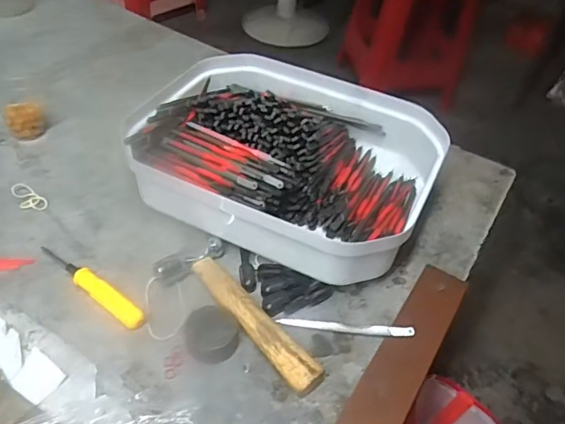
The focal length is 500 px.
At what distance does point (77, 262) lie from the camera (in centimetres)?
42.4

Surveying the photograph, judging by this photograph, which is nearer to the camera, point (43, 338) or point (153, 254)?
point (43, 338)

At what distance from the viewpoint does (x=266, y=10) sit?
223.9cm

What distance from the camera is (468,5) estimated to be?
164.9 centimetres

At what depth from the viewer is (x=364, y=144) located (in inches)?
21.49

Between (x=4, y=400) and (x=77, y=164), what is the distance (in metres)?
0.252

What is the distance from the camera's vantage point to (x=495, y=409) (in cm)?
106.0

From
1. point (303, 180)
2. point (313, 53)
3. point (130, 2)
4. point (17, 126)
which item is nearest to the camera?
point (303, 180)

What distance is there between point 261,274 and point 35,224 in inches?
8.28

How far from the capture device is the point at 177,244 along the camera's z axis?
1.466 ft

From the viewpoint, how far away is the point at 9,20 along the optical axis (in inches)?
27.59

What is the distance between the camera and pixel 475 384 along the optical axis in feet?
3.575

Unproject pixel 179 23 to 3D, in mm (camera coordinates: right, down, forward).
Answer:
(-441, -803, 2147)

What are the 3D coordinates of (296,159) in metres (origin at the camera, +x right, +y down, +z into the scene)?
(0.013, -0.048, 0.461)

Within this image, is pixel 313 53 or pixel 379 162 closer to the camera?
pixel 379 162

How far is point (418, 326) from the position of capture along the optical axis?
398 mm

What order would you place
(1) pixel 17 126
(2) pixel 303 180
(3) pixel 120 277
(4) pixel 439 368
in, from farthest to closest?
(4) pixel 439 368 > (1) pixel 17 126 > (2) pixel 303 180 > (3) pixel 120 277

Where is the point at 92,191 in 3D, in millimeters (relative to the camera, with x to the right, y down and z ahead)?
(-185, -19, 488)

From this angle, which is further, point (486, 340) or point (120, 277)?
point (486, 340)

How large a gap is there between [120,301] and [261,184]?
14.9 cm

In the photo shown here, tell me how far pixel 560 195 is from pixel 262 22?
1.397 meters

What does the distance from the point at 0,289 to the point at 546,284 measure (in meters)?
1.263

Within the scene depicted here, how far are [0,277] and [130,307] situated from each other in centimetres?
11.4
